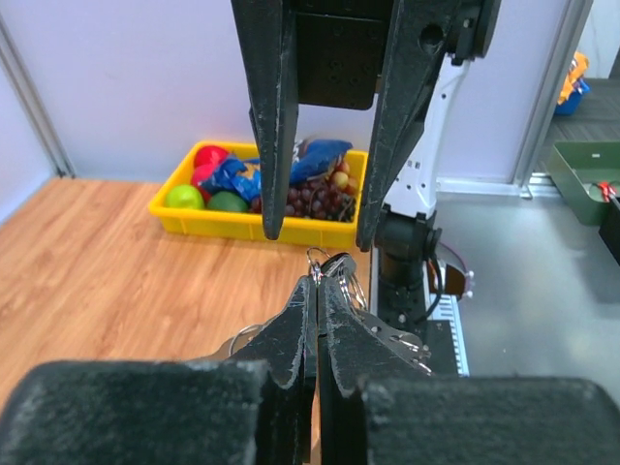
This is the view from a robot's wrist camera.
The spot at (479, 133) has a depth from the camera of 80 centimeters.
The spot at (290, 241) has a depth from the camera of 73 centimeters.
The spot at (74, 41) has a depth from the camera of 81 centimeters.
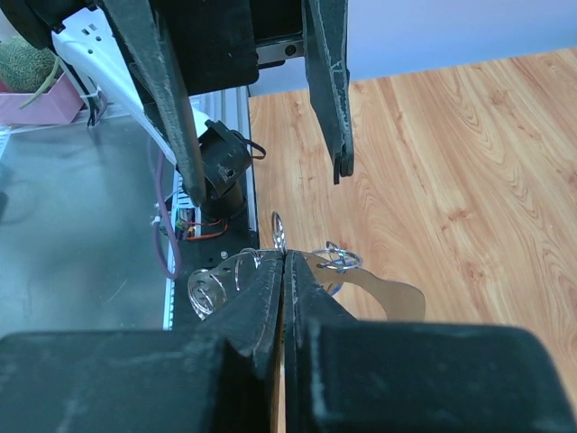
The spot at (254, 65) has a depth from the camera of 19 centimeters.
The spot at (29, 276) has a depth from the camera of 56 centimeters.
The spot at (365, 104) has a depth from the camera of 69 centimeters.
